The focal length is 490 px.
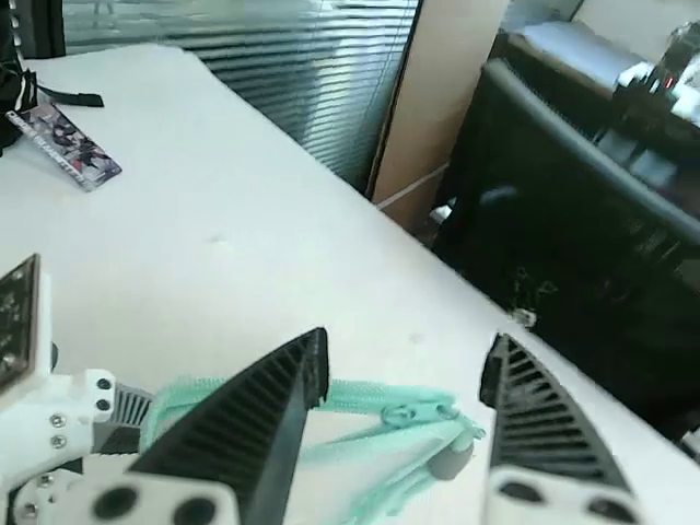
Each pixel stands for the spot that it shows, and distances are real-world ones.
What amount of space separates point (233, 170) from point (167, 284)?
184 millimetres

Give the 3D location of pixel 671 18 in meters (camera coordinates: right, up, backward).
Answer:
(1.069, 0.845, -1.693)

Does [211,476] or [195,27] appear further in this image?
[195,27]

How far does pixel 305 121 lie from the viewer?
117.2cm

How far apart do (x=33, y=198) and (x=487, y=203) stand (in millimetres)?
513

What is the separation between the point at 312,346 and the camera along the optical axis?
124mm

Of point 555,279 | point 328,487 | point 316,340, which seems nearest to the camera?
point 316,340

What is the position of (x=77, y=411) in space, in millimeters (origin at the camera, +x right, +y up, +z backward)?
(-106, -56, -186)

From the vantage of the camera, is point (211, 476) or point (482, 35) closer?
point (211, 476)

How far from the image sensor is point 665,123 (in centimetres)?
117.4

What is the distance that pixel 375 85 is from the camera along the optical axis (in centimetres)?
127.8

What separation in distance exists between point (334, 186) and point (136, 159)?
0.221 m

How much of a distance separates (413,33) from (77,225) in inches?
36.13

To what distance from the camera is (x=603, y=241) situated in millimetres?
547

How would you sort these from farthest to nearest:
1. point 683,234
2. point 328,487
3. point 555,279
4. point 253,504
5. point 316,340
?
1. point 555,279
2. point 683,234
3. point 328,487
4. point 316,340
5. point 253,504

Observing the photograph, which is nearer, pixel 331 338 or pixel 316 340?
pixel 316 340

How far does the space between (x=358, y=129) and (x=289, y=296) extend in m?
0.965

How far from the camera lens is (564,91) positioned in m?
1.496

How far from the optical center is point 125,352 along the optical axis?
0.383 m

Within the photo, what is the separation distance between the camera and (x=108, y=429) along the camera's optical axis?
20.0 cm

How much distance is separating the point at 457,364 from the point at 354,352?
101 millimetres

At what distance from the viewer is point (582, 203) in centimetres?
53.9

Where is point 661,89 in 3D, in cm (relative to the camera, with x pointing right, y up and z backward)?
(70.4, 40.8, -115.9)
